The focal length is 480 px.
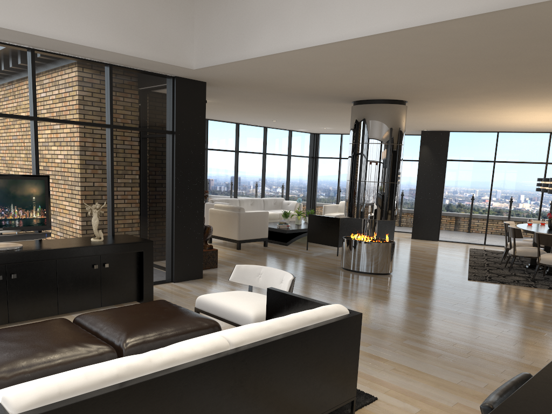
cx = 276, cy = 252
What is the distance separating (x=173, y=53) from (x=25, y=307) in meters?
3.20

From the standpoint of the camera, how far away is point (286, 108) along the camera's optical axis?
8844 millimetres

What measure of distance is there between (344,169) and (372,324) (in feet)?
31.4

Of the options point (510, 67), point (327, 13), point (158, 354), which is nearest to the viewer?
point (158, 354)

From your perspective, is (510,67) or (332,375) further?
(510,67)

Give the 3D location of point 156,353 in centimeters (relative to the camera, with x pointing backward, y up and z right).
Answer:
(-205, -44, -51)

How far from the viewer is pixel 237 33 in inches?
199

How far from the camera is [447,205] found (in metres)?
12.0

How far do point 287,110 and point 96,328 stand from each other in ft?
22.3

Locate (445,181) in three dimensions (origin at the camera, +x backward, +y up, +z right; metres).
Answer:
(-11.93, 1.79, 4.25)

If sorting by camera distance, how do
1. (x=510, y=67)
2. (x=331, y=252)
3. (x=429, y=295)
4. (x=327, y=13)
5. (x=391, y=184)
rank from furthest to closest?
1. (x=331, y=252)
2. (x=391, y=184)
3. (x=429, y=295)
4. (x=510, y=67)
5. (x=327, y=13)

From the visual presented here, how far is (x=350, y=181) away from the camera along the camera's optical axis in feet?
25.4

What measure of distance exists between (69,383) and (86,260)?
3520 mm

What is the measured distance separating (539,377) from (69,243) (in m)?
4.76

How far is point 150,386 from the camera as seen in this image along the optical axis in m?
1.92

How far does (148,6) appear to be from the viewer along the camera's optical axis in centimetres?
515

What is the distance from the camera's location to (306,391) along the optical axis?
2674mm

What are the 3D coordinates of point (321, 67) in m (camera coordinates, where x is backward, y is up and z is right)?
(-5.25, 2.04, 0.50)

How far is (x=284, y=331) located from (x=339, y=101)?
19.6 ft

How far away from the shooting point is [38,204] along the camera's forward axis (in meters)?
4.81

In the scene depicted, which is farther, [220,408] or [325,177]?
[325,177]

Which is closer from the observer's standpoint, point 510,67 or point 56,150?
point 510,67

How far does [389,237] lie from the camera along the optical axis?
1052 centimetres
